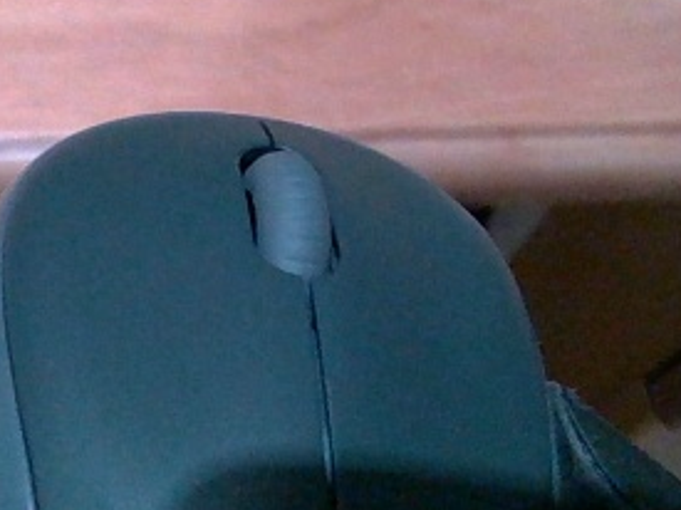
Q1. From where this photo was taken, how far away is the mouse @ x=253, y=424?
A1. It's about 7.7cm away.

Q2. Looking at this photo, is the surface at x=308, y=95 or the surface at x=33, y=446 farther from where the picture was taken?
A2. Probably the surface at x=308, y=95.

Q3. Estimate how far from the lens the surface at x=276, y=454 is.
A3. Approximately 7.7cm.

